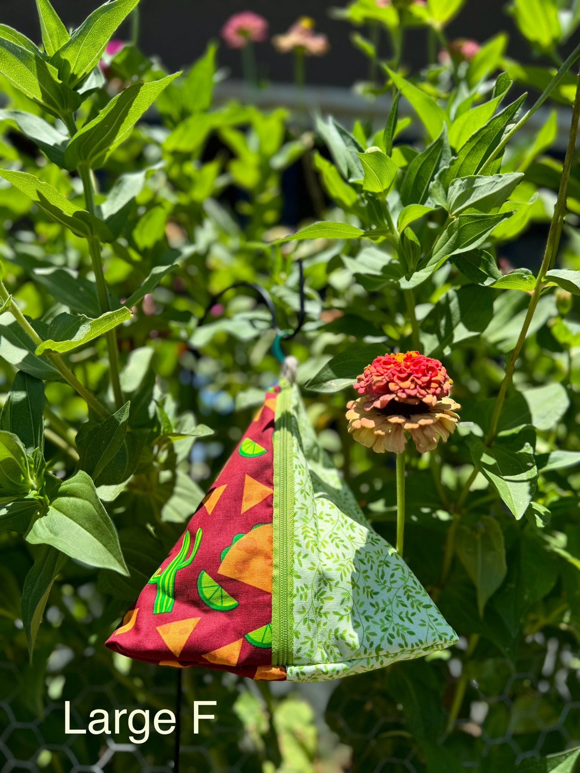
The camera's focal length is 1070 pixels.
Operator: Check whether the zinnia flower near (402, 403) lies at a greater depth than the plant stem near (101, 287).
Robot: No.
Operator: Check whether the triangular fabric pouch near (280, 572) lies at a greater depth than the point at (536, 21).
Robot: No.
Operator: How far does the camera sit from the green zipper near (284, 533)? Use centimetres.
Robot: 56.8 cm.
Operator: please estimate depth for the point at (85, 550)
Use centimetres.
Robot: Somewhere near 53.6 cm.
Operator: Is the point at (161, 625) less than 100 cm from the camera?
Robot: Yes.
